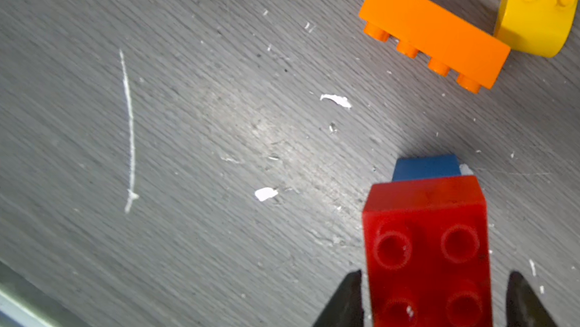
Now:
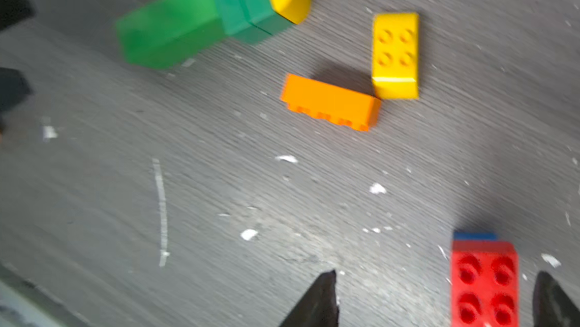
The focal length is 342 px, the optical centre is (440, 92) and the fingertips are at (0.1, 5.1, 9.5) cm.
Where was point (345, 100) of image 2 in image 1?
[467, 42]
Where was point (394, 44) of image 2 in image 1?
out of view
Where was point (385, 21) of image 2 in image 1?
out of view
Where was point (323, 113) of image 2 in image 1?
[421, 52]
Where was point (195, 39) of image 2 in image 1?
out of view
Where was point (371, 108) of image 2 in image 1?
[502, 64]
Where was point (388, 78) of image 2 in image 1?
[528, 21]
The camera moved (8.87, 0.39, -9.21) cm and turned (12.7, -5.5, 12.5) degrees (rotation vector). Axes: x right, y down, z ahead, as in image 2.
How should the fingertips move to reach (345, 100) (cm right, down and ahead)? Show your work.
Match in image 1: (467, 42)
Lens distortion: small
Corrected for the turn = (467, 42) rotated by (-12.7, 5.5, -12.5) degrees = (497, 109)
Disparity in x = 497 − 345 = 152 px
Pixels from centre = 497 − 440 = 57 px
Depth = (focal length × move right − pixels from centre × move ahead) / disparity = (342 × 8.87 − 57 × (-9.21)) / 152 = (3033.54 − (-524.97)) / 152 = 3558.51 / 152 = 23.4 cm
Right of the camera = (x − centre x) × depth / focal length = (345 − 440) × 23.4 / 342 = -6.5 cm
Down from the camera = (y − centre y) × depth / focal length = (100 − 92) × 23.4 / 342 = 0.5 cm
Offset = (right, down, depth) − fingertips = (-6.5, 0.5, 23.4) − (0.1, 5.1, 9.5) = (-6.6, -4.6, 13.9) cm
Between the fingers? no
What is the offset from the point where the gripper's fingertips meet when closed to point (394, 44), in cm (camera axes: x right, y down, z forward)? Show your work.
Match in image 1: out of view, so can't triangulate
Depth ≈ 24.7 cm
Right of the camera ≈ -3.3 cm
Down from the camera ≈ -3.3 cm
Offset = (right, down, depth) − fingertips = (-3.3, -3.3, 24.7) − (0.1, 5.1, 9.5) = (-3.4, -8.4, 15.2) cm
Between the fingers? no
